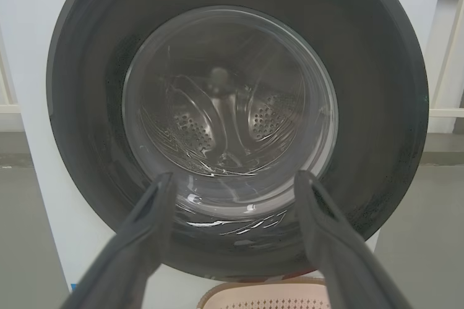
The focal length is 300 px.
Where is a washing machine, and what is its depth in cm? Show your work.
Pixel: (213, 35)
Edge pixels: (22, 118), (427, 118)
Size in the image = 427 − 22 = 405 px
Actual size ≈ 55.0 cm
Distance = focal length × actual size ÷ size in the image = 300 × 55.0 ÷ 405 = 40.7 cm
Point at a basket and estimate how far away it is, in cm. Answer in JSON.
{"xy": [236, 304], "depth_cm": 55.1}
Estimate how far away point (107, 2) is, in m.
0.360
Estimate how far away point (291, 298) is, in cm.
56.3
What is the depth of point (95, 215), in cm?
49.9
